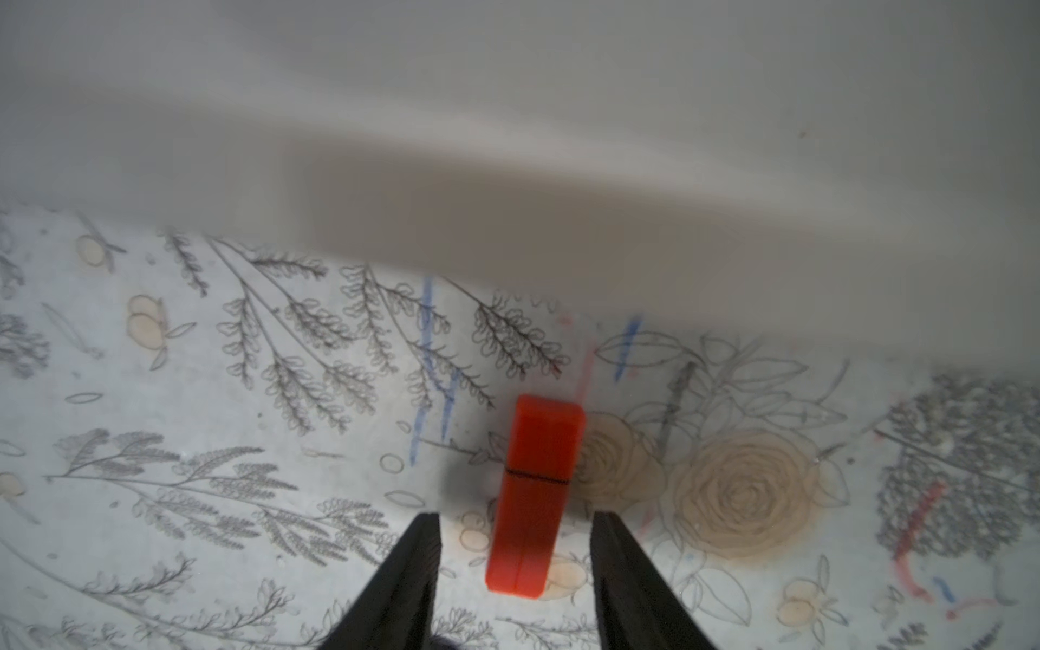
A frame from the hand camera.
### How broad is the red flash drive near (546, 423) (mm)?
Roughly 17 millimetres

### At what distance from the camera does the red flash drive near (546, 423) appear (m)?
Roughly 0.087 metres

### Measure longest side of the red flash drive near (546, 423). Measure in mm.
Roughly 55 millimetres

